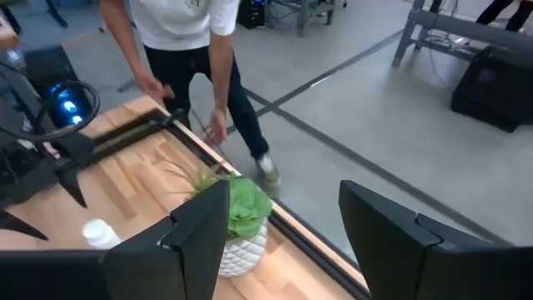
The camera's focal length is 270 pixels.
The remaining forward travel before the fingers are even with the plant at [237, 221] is 23cm.
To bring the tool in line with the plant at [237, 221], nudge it left.
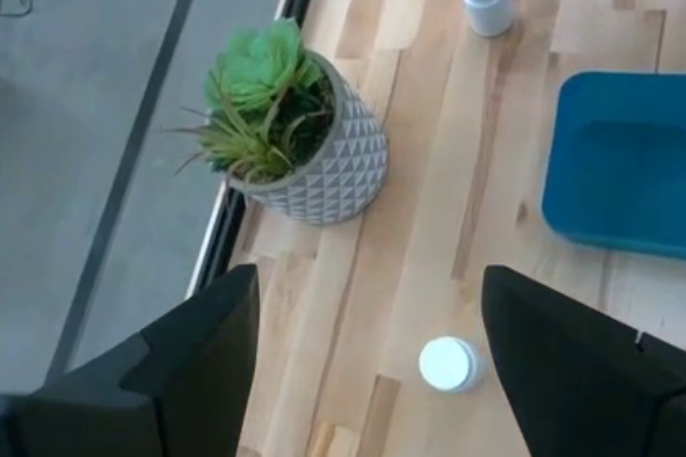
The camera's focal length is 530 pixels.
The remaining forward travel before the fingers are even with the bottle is 22cm.
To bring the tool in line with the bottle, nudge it right.
